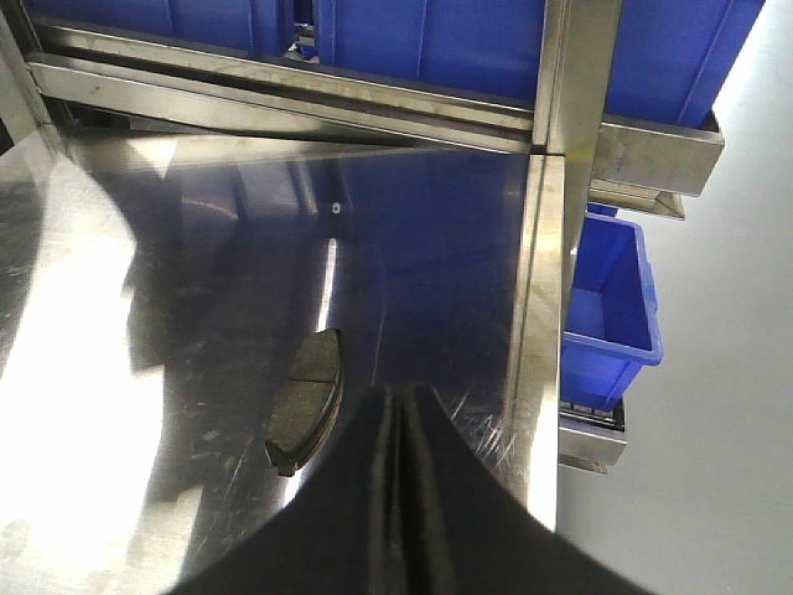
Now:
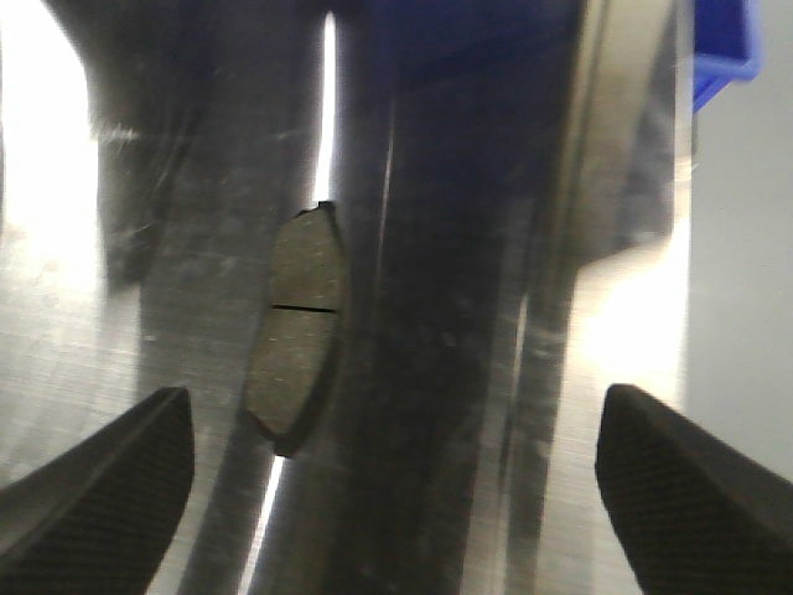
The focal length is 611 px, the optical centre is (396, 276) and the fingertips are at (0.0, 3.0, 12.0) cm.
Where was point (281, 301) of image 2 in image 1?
[298, 377]
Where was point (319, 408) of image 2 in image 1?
[316, 440]
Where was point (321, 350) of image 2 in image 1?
[323, 403]
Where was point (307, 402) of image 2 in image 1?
[309, 433]
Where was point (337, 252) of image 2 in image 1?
[340, 352]
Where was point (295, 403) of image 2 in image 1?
[300, 433]
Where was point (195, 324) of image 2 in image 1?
[235, 396]
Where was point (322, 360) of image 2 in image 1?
[323, 409]
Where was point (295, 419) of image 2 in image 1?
[299, 443]
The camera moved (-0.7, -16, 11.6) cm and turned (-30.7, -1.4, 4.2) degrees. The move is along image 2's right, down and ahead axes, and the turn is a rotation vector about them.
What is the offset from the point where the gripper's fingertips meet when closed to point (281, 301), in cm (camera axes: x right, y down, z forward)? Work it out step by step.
Same point in image 1: (298, 377)
Lens distortion: small
With the camera's turn undone = (298, 377) rotated by (30.7, 1.4, -4.2) degrees = (304, 45)
Disparity in y = 45 - 301 = -256 px
Pixels from centre = 45 - 276 = -231 px
Depth = (focal length * move down - pixels from centre * move ahead) / disparity = (611 * (-16) - (-231) * 11.6) / (-256) = (-9776 - (-2679.6)) / (-256) = -7096.4 / (-256) = 27.7 cm
Right of the camera = (x - centre x) * depth / focal length = (281 - 396) * 27.7 / 611 = -5.2 cm
Down from the camera = (y - centre y) * depth / focal length = (301 - 276) * 27.7 / 611 = 1.1 cm
Offset = (right, down, depth) - fingertips = (-5.2, 1.1, 27.7) - (0.0, 3.0, 12.0) = (-5.2, -1.9, 15.7) cm
Would closing now pinch that exact spot? no
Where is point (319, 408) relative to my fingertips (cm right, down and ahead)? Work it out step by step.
Same point in image 1: (316, 440)
Lens distortion: small
With the camera's turn undone = (316, 440) rotated by (30.7, 1.4, -4.2) degrees = (331, 110)
Disparity in y = 110 - 408 = -298 px
Pixels from centre = 110 - 276 = -166 px
Depth = (focal length * move down - pixels from centre * move ahead) / disparity = (611 * (-16) - (-166) * 11.6) / (-298) = (-9776 - (-1925.6)) / (-298) = -7850.4 / (-298) = 26.3 cm
Right of the camera = (x - centre x) * depth / focal length = (319 - 396) * 26.3 / 611 = -3.3 cm
Down from the camera = (y - centre y) * depth / focal length = (408 - 276) * 26.3 / 611 = 5.7 cm
Offset = (right, down, depth) - fingertips = (-3.3, 5.7, 26.3) - (0.0, 3.0, 12.0) = (-3.3, 2.7, 14.3) cm
Would closing now pinch that exact spot? no
